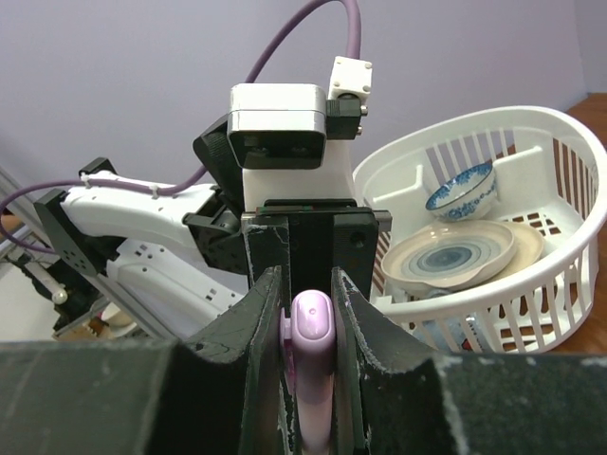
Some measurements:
Are the camera and the spot at <550, 210> separated by more than 100 cm? (yes/no) No.
Give me the difference in range between the spot at <514, 222> and the spot at <233, 350>, the first being farther. Tell me briefly. The spot at <514, 222> is farther by 48.2 cm.
Using depth, how far is the spot at <514, 222> from the spot at <412, 223>? Tell me briefly. They're about 16.3 cm apart.
Not the pixel distance, the real one: how far is the spot at <590, 199> from the spot at <550, 210>? Tell me briefly. Looks like 13.4 cm.
Is the distance from the camera to the spot at <590, 199> greater than the distance to the spot at <552, 398>? (yes/no) Yes.
Find the depth of the spot at <412, 223>. Tell me briefly. Depth: 65.7 cm.
